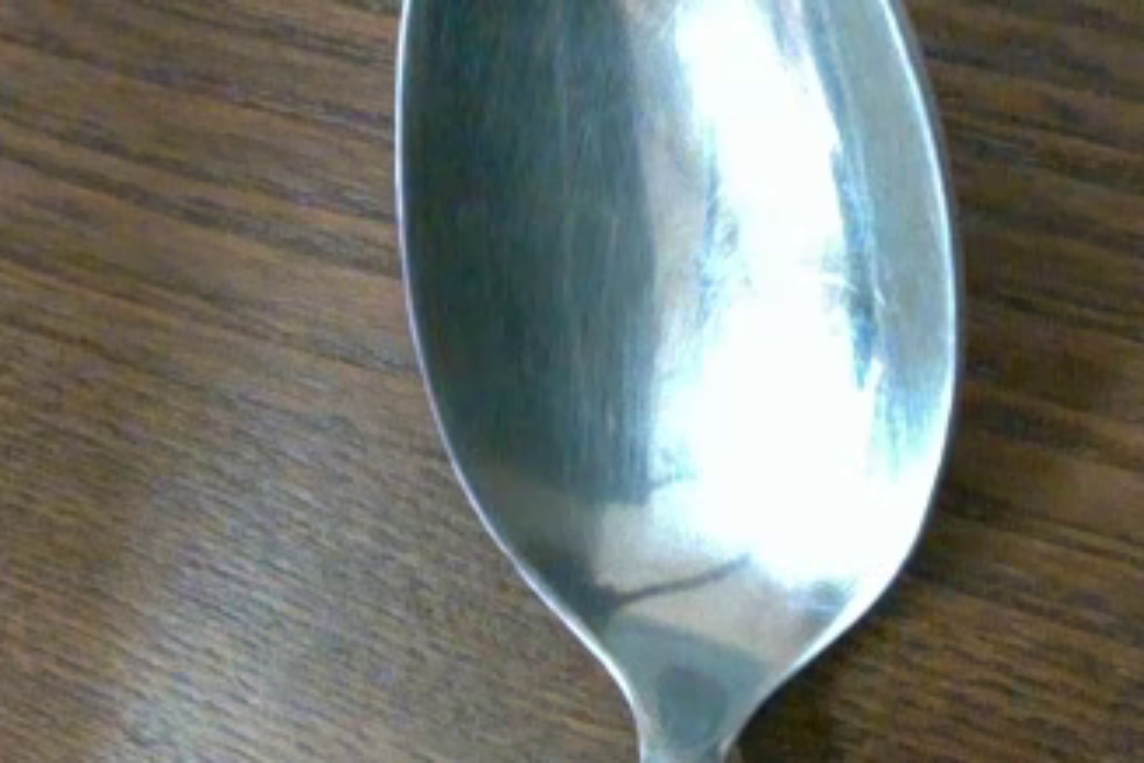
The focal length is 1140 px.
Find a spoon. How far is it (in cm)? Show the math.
Pixel: (680, 215)
Edge pixels: (483, 523), (932, 483)
Span in the image = √((932 - 483)² + (523 - 483)²) = 451 px
Real span ≈ 3.6 cm
Distance = focal length × real span / span in the image = 1140 × 3.6 / 451 = 9.1 cm
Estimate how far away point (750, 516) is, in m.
0.087
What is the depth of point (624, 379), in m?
0.088
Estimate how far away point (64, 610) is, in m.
0.110
